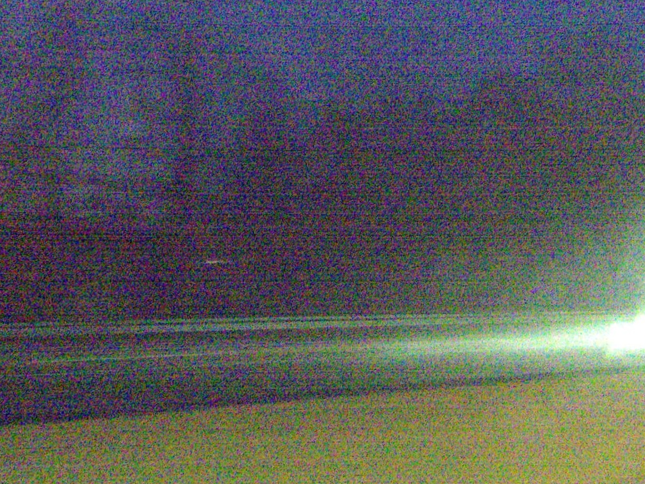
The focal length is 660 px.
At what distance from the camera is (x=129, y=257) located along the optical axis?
34.2 metres

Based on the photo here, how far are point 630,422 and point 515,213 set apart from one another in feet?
132

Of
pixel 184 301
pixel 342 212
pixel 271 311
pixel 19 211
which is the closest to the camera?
pixel 271 311

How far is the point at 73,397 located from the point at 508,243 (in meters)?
41.0

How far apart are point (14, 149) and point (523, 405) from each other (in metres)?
35.4

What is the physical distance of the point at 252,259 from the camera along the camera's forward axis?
3664 cm

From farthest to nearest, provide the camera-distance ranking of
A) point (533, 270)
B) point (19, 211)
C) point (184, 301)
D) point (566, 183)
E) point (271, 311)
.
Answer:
point (566, 183) > point (533, 270) > point (19, 211) > point (184, 301) > point (271, 311)

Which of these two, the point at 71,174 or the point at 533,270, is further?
the point at 533,270

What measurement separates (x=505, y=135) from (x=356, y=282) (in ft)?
48.5

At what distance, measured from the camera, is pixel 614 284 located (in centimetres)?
4953

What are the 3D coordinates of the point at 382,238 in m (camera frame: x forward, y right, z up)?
(43.04, 4.00, 0.21)

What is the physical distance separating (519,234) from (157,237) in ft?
73.3

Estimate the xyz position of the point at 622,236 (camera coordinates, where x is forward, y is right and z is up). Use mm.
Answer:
(53202, 25137, 443)

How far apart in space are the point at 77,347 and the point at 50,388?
51.2 ft

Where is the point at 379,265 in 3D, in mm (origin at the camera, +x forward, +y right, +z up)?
(39978, 3514, -1401)

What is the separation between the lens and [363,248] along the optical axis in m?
41.5

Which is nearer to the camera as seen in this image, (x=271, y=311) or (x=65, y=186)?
(x=271, y=311)

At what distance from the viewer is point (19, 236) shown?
107 ft

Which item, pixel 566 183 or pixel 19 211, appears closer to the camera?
pixel 19 211

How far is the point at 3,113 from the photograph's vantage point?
115 ft

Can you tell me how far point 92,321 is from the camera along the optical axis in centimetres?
2782

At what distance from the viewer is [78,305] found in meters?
30.7

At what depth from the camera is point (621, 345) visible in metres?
19.2
